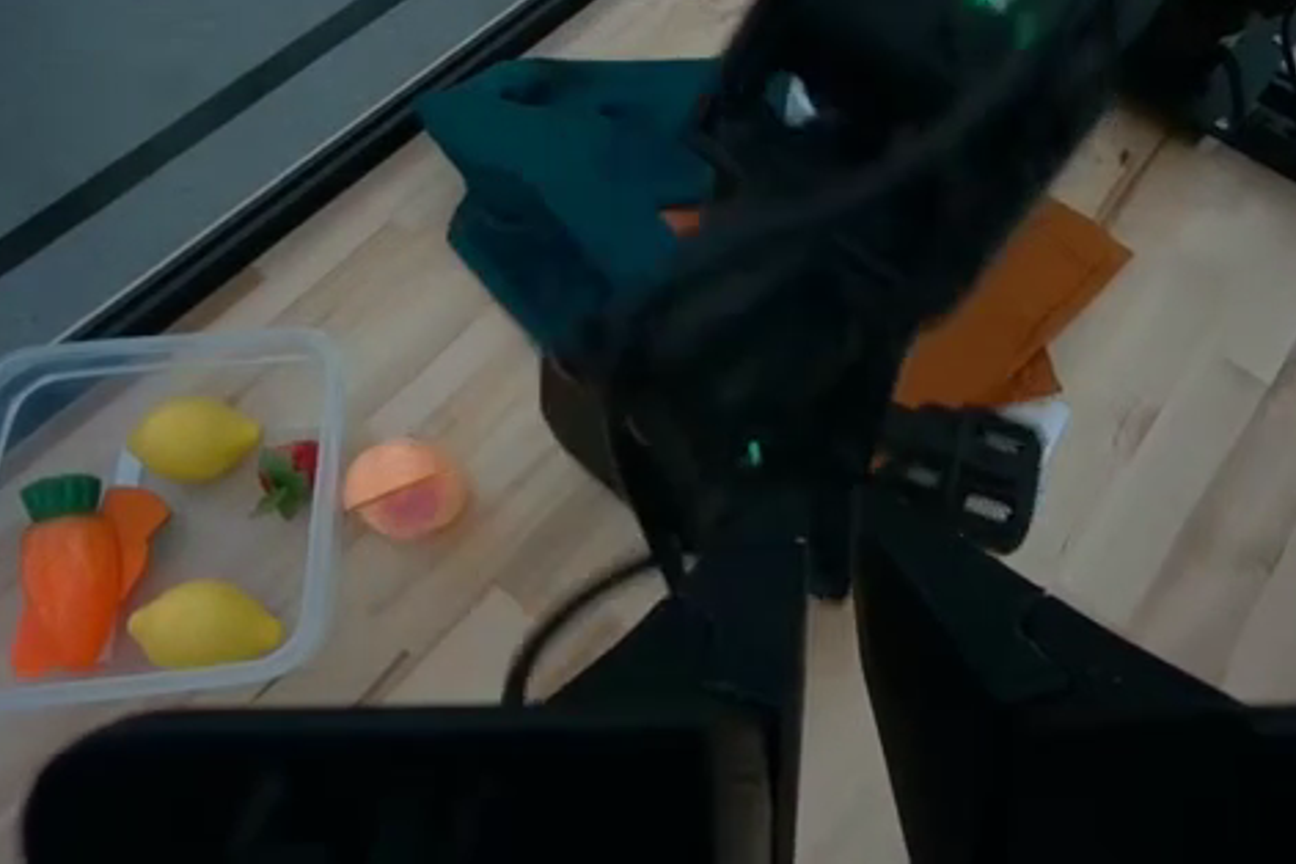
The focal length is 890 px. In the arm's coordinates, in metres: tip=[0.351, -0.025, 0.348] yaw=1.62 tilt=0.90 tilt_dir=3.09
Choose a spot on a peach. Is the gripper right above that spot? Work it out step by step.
Peach: at (405, 485)
Spot straight below the gripper: (677, 810)
Gap right in the picture: about -0.140 m
Gap up in the picture: about 0.138 m
Picture right, in the arm's axes = (cos(yaw), sin(yaw)) = (cos(1.62), sin(1.62)) = (-0.049, 0.999)
Picture up, in the arm's axes = (-sin(yaw), cos(yaw)) = (-0.999, -0.049)
Move = gap right * picture right + gap up * picture up = -0.140 * (-0.049, 0.999) + 0.138 * (-0.999, -0.049) = (-0.131, -0.147) m
Goal = tip + move = (0.351, -0.025) + (-0.131, -0.147) = (0.220, -0.172) m
Length of the move = sqrt((-0.131)^2 + (-0.147)^2) = 0.197 m
Lined up (within 0.02 m)? 0.197 >= 0.02, so no
